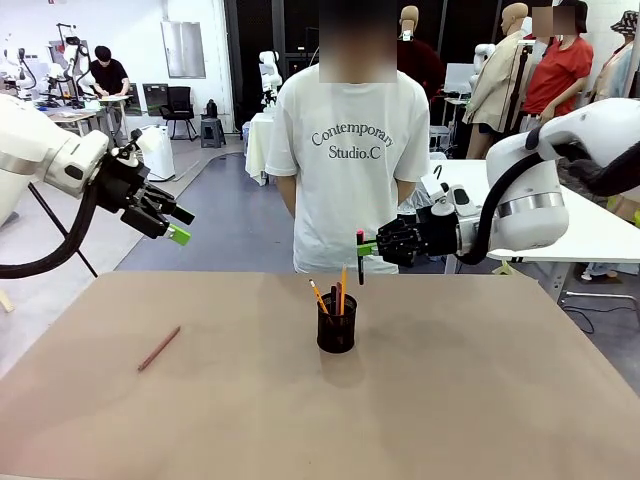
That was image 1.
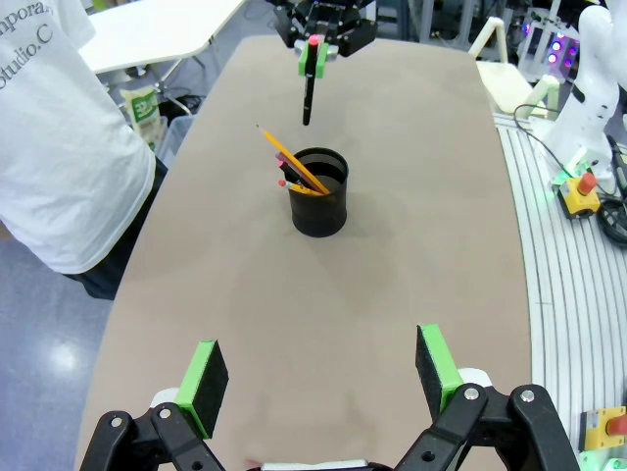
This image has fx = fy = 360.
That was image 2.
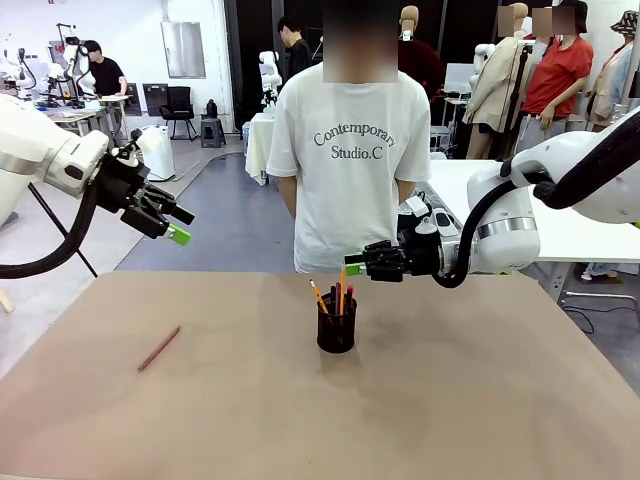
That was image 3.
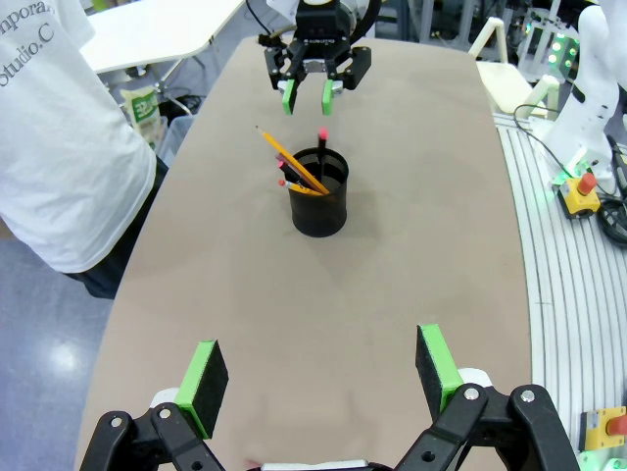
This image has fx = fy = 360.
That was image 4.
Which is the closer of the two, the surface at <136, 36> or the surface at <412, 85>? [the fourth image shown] the surface at <412, 85>
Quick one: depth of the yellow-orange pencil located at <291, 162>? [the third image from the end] approx. 0.428 m
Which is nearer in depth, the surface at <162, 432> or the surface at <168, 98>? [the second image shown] the surface at <162, 432>
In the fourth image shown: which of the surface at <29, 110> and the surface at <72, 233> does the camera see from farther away the surface at <72, 233>
